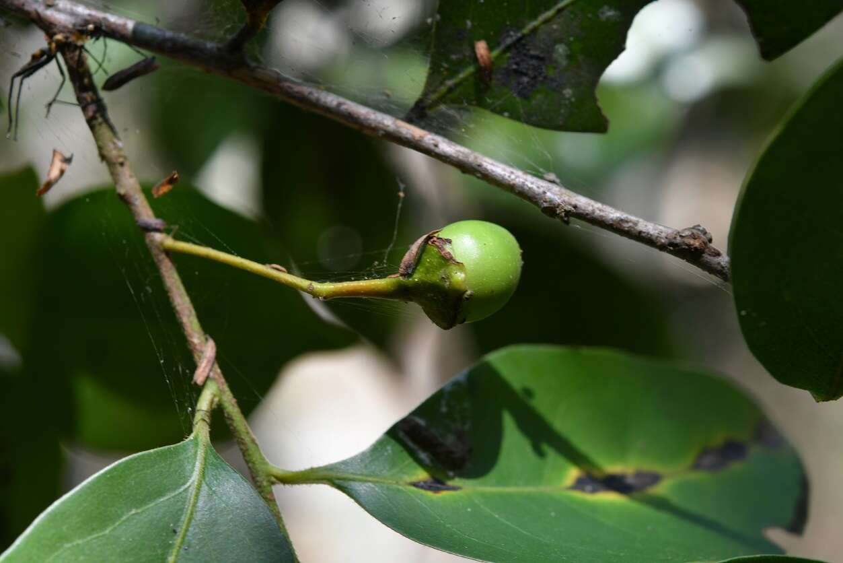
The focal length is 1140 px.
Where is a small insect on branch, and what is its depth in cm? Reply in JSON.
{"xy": [23, 75], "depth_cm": 15.4}
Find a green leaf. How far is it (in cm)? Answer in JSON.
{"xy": [140, 328], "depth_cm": 18.5}
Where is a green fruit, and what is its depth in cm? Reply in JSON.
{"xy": [462, 272], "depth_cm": 13.1}
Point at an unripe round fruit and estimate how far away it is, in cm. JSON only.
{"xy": [485, 265], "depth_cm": 13.2}
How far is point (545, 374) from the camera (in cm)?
17.6
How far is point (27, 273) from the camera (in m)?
0.186
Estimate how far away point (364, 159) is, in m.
0.229
